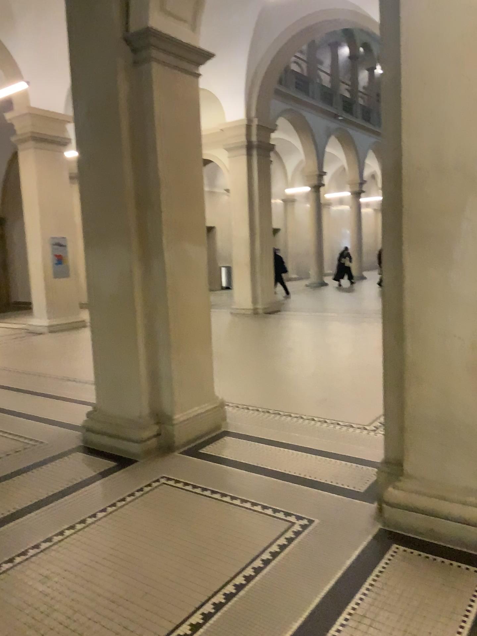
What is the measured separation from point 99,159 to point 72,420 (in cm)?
232

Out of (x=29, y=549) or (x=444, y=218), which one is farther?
(x=29, y=549)

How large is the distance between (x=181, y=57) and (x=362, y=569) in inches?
145

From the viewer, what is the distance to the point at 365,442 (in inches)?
167

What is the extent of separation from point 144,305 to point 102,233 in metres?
0.69

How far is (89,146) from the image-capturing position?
4.18 metres

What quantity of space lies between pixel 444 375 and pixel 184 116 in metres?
2.77

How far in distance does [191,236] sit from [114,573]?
2547 mm

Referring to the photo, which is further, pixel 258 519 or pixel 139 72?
pixel 139 72

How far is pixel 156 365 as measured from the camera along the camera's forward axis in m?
4.21

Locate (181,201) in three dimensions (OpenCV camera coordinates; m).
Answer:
(-0.45, -0.87, 4.21)

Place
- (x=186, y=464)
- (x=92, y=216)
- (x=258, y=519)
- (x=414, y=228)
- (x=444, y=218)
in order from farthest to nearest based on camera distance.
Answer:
1. (x=92, y=216)
2. (x=186, y=464)
3. (x=258, y=519)
4. (x=414, y=228)
5. (x=444, y=218)

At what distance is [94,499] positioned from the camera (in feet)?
11.2

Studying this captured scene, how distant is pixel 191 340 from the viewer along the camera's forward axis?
14.6ft

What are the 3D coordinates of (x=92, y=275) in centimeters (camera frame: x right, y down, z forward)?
(-121, -29, 442)

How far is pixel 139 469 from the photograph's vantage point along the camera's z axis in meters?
3.88

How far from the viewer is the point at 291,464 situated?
3.89m

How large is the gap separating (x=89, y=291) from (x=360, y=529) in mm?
2791

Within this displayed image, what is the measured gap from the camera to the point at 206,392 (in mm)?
4680

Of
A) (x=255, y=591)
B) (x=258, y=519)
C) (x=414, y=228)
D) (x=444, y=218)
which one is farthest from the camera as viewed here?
(x=258, y=519)

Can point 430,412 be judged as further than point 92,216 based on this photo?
No

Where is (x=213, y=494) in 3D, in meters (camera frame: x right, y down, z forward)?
(-0.15, 1.19, 3.43)

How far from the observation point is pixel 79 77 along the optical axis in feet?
13.7
